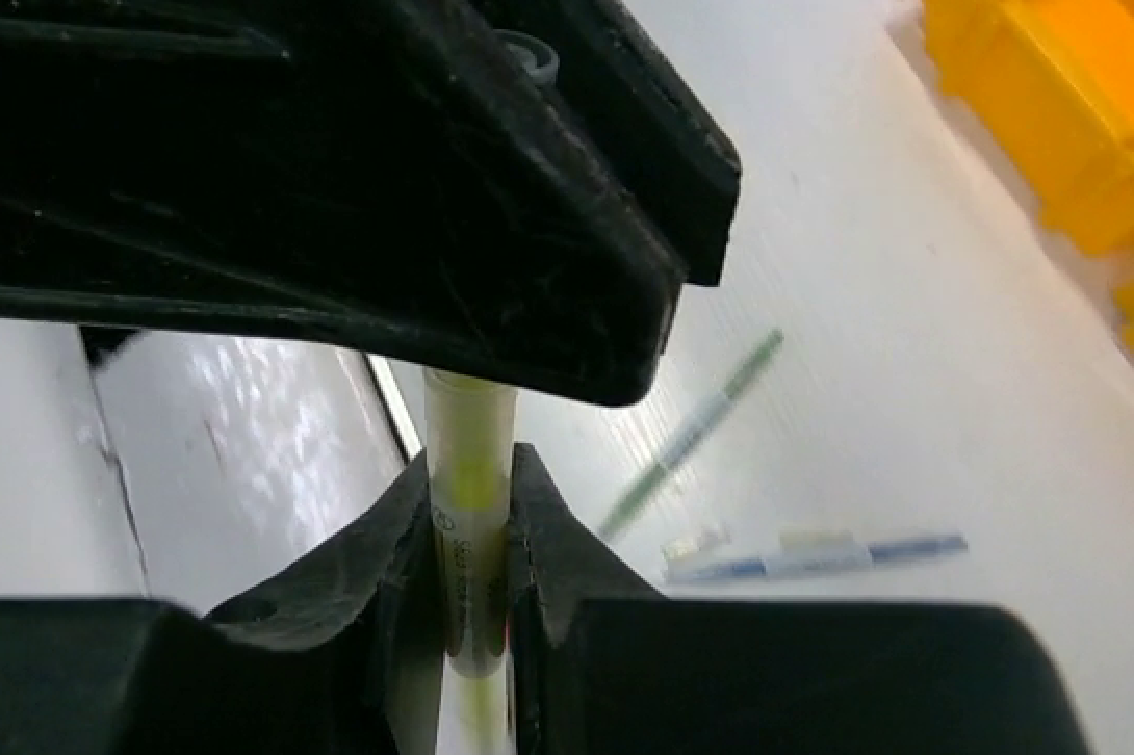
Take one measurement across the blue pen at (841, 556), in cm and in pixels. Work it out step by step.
True size ≈ 13.8 cm
Endpoints: (668, 575), (966, 544)
Apparent size = √((966 − 668)² + (575 − 544)²) = 300 px
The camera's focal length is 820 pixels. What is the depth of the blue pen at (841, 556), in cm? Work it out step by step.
Distance = focal length × true size / apparent size = 820 × 13.8 / 300 = 37.7 cm
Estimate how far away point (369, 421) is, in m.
0.428
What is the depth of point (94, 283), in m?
0.079
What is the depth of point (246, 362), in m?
0.447
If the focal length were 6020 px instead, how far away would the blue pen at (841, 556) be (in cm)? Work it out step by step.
Distance = focal length × true size / apparent size = 6020 × 13.8 / 300 = 276.9 cm
